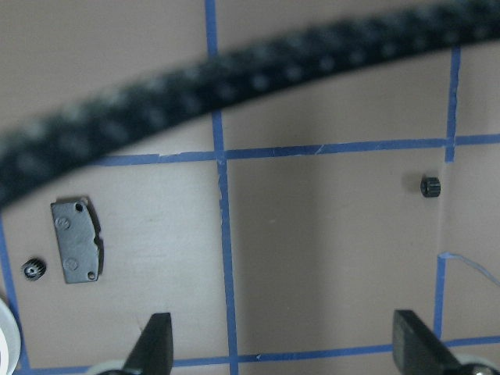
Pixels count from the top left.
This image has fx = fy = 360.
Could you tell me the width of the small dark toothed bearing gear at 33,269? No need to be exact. About 24 millimeters.
